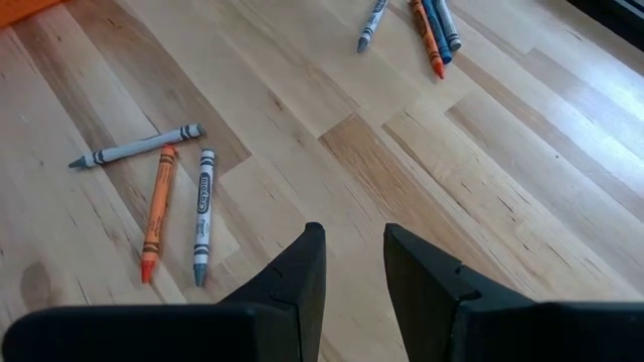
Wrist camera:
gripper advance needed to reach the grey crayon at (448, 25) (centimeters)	21
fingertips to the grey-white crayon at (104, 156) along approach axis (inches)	5
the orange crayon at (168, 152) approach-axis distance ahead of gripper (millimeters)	123
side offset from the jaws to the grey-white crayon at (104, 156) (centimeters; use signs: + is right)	-17
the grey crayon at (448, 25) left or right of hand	right
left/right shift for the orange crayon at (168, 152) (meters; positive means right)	-0.12
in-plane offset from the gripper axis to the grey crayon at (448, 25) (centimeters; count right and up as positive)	(9, 8)
